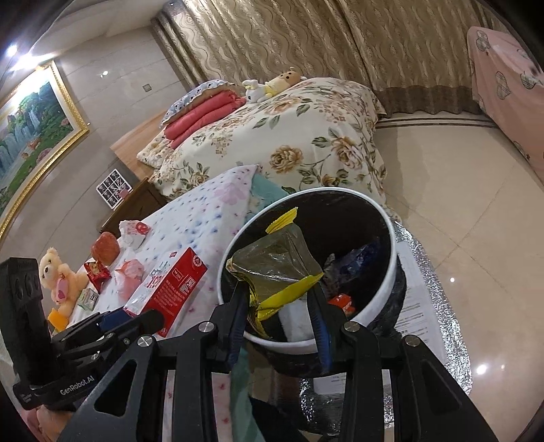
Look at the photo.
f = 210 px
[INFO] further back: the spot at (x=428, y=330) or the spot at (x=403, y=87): the spot at (x=403, y=87)
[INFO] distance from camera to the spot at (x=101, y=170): 126.0 centimeters
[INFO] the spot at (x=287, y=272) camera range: 9.4 centimeters
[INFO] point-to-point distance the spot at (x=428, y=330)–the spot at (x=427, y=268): 14.5 centimeters
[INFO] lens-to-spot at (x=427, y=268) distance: 36.0 centimeters
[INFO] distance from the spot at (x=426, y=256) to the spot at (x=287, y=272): 43.9 centimeters
